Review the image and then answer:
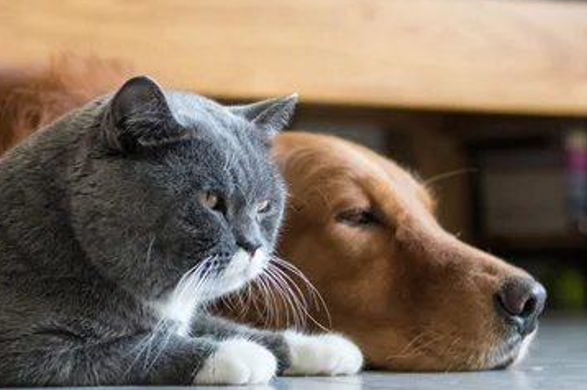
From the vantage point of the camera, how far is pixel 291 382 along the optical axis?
1.25m

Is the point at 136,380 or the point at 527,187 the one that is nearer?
the point at 136,380

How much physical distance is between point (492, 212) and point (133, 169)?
2788 mm

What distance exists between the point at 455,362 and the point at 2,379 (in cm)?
52

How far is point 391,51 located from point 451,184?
141 cm

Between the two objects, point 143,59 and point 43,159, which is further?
point 143,59

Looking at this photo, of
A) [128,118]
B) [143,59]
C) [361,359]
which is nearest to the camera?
[128,118]

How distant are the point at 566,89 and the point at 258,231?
1.41 metres

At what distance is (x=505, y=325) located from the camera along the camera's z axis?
140 cm

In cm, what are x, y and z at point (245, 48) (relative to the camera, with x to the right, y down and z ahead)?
(-9, -27, 228)

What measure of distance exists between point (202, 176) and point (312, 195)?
34 centimetres

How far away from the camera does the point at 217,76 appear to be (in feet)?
7.45

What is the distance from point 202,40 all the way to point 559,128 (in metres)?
1.76

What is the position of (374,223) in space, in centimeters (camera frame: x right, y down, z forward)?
(10, 4, 153)

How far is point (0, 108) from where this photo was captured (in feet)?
5.24

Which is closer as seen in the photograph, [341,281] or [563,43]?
[341,281]

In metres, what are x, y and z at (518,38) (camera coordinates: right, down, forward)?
(0.45, -0.31, 2.47)

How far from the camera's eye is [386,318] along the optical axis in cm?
147

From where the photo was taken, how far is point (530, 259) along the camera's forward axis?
394 cm

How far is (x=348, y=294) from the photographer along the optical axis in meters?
1.49

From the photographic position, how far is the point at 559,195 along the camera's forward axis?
388cm

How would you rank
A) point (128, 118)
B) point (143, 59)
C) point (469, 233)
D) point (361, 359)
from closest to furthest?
point (128, 118) < point (361, 359) < point (143, 59) < point (469, 233)

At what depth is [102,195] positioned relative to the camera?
1.19 metres
